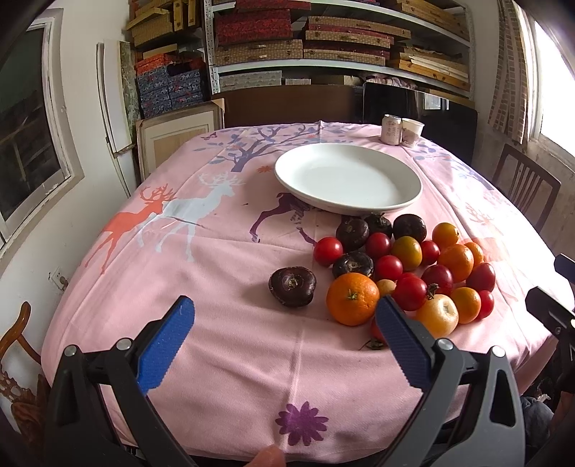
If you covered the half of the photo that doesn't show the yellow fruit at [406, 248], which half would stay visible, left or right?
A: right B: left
A
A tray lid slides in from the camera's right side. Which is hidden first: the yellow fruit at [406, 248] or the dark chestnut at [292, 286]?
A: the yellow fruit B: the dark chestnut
A
